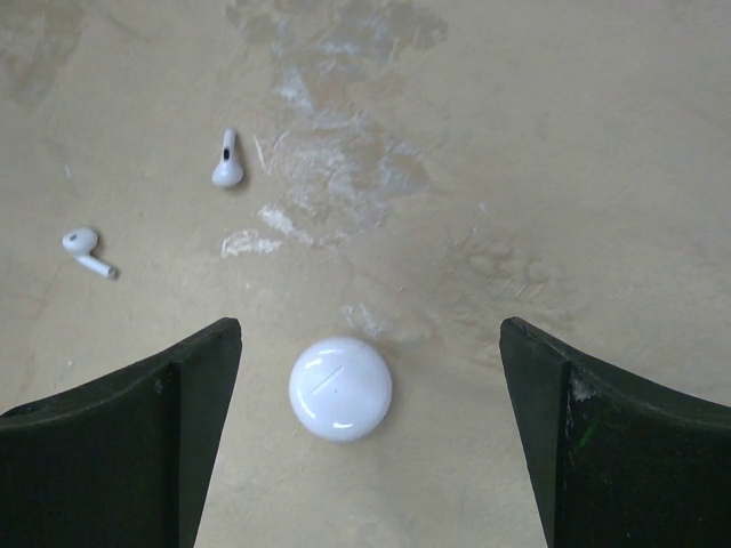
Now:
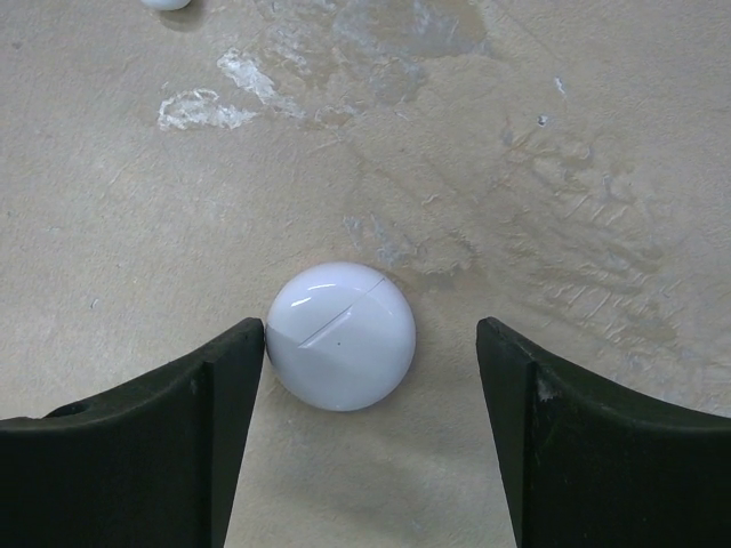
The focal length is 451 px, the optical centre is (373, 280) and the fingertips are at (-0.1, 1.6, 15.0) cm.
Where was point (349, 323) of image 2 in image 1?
[344, 375]
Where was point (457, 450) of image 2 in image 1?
[434, 475]
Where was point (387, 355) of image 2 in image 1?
[373, 398]
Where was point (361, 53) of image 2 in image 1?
[348, 198]
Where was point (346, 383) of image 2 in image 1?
[344, 418]
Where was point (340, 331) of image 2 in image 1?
[339, 381]
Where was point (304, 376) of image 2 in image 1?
[315, 415]
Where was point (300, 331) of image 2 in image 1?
[311, 383]
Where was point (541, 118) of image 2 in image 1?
[472, 229]
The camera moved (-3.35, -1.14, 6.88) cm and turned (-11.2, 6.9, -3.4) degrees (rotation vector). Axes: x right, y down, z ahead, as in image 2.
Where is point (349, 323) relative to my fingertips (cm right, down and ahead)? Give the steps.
In image 1: (344, 375)
Lens distortion: small
Corrected for the turn = (344, 375) rotated by (11.2, -6.9, 3.4) degrees = (287, 283)
Parallax in x = 287 - 349 = -62 px
Pixels from centre = 287 - 373 = -86 px
Depth = (focal length × move right - pixels from centre × move ahead) / parallax = (451 × (-3.35) - (-86) × 6.88) / (-62) = (-1510.85 - (-591.68)) / (-62) = -919.17 / (-62) = 14.8 cm
Right of the camera = (x - centre x) × depth / focal length = (349 - 373) × 14.8 / 451 = -0.8 cm
Down from the camera = (y - centre y) × depth / focal length = (323 - 280) × 14.8 / 451 = 1.4 cm
Offset = (right, down, depth) - fingertips = (-0.8, 1.4, 14.8) - (-0.1, 1.6, 15.0) = (-0.7, -0.2, -0.2) cm
Between the fingers? yes
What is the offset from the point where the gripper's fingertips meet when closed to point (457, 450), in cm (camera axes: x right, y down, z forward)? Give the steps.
In image 1: (434, 475)
Lens distortion: small
Corrected for the turn = (434, 475) rotated by (11.2, -6.9, 3.4) degrees = (369, 378)
Parallax in x = 369 - 457 = -88 px
Pixels from centre = 369 - 373 = -4 px
Depth = (focal length × move right - pixels from centre × move ahead) / parallax = (451 × (-3.35) - (-4) × 6.88) / (-88) = (-1510.85 - (-27.52)) / (-88) = -1483.33 / (-88) = 16.9 cm
Right of the camera = (x - centre x) × depth / focal length = (457 - 373) × 16.9 / 451 = 3.1 cm
Down from the camera = (y - centre y) × depth / focal length = (450 - 280) × 16.9 / 451 = 6.4 cm
Offset = (right, down, depth) - fingertips = (3.1, 6.4, 16.9) - (-0.1, 1.6, 15.0) = (3.2, 4.8, 1.9) cm
Between the fingers? no
